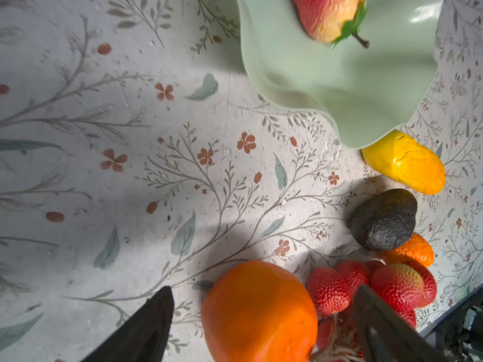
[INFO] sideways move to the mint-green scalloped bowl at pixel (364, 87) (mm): 102 to the right
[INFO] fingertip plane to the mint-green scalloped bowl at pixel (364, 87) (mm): 156
